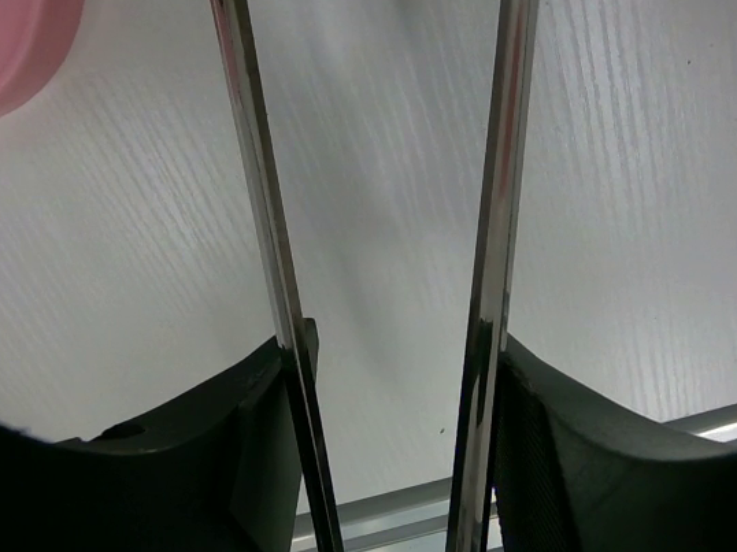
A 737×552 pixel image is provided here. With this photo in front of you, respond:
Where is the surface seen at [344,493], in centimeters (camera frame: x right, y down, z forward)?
(-1.1, 10.1, 25.0)

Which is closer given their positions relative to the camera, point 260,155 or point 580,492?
point 580,492

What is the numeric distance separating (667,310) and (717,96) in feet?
0.262

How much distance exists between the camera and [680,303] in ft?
0.658

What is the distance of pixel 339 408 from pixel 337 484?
0.044 meters

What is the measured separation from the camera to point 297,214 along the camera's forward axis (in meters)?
0.191

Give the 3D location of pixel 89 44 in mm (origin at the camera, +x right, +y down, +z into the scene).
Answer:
(-88, -73, 169)

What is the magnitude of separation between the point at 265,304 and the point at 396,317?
0.051 m

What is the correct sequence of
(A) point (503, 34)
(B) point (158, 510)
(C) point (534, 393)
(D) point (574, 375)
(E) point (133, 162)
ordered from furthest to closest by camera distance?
(D) point (574, 375) > (E) point (133, 162) > (A) point (503, 34) > (C) point (534, 393) > (B) point (158, 510)

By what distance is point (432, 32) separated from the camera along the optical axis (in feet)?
0.534

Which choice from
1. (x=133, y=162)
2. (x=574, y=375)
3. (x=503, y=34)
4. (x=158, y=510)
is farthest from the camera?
(x=574, y=375)

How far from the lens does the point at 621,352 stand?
211 millimetres

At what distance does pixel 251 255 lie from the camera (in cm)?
19.8

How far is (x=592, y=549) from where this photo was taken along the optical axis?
0.205 feet

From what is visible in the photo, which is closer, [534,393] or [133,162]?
[534,393]

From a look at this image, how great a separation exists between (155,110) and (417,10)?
0.297 ft

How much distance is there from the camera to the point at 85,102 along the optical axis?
0.579 feet

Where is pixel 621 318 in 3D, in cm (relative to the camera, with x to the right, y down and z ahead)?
(9.8, 1.7, 20.4)

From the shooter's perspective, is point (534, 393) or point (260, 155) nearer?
point (534, 393)

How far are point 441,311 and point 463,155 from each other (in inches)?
2.39

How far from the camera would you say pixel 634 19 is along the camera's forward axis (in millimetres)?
159

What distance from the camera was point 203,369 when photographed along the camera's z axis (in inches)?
8.72

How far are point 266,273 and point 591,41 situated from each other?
0.135 m
